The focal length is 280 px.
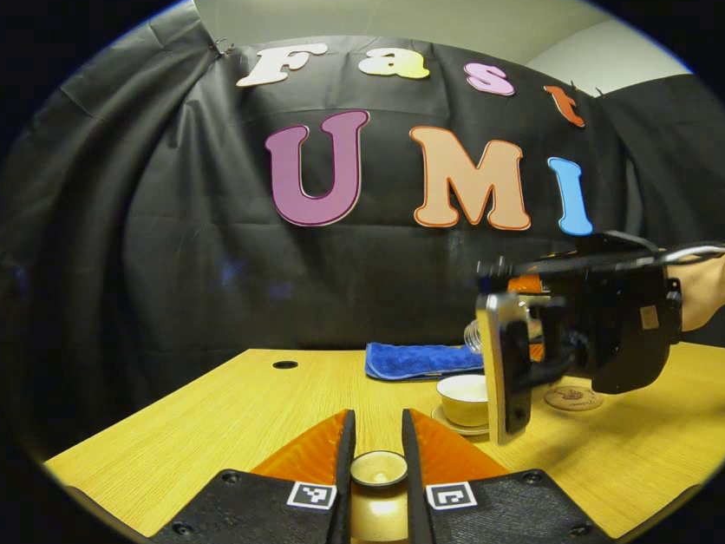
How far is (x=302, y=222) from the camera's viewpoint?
0.662 metres

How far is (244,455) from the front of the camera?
0.199m

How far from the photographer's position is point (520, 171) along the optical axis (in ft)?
2.202

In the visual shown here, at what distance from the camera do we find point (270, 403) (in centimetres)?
34.4

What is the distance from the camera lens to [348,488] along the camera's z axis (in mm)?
64

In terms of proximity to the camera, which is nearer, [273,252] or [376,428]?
[376,428]

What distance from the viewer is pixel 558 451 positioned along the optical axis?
0.169m

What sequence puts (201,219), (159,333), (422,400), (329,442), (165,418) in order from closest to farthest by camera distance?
(329,442) < (165,418) < (422,400) < (159,333) < (201,219)

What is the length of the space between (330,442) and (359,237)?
0.598 meters

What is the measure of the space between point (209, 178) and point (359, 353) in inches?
26.71

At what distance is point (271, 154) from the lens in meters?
0.661

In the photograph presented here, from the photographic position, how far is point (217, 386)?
1.284 feet

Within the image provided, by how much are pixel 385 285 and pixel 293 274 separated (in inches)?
9.10

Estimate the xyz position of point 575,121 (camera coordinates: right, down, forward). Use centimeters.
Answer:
(81.9, -71.1, 69.6)

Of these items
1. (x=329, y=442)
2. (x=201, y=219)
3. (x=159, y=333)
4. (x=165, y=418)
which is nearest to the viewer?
(x=329, y=442)

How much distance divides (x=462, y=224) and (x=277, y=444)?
65.4 centimetres

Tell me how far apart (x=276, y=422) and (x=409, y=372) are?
0.806 ft

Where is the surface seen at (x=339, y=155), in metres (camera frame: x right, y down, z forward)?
(-0.054, -0.295, 0.570)

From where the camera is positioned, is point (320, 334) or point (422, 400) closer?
point (422, 400)

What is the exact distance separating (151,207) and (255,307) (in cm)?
43.0

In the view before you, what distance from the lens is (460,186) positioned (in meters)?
0.652

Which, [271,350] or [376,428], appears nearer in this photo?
[376,428]

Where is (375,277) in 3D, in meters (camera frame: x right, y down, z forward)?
(0.030, 0.014, 0.674)
